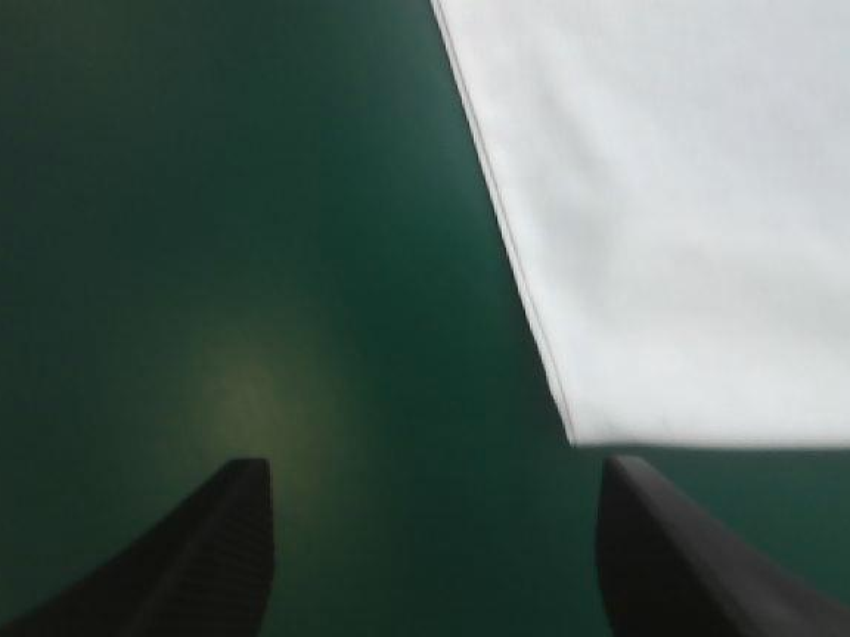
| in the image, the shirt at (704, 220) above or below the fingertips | above |
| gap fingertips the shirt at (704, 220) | 153 mm |
